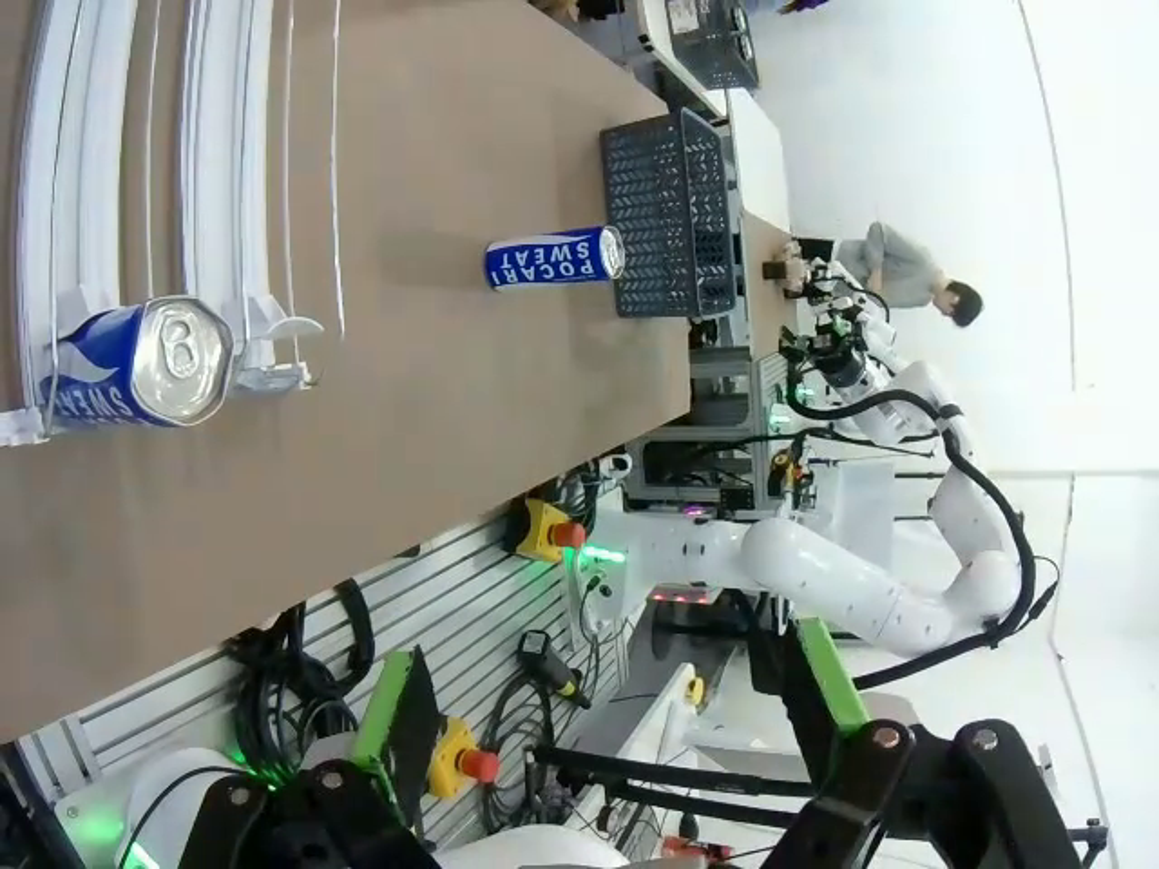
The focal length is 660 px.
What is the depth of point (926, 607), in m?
0.846
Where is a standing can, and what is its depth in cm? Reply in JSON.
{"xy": [553, 256], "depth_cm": 60.7}
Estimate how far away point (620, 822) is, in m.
1.120
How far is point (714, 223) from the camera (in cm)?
93.8
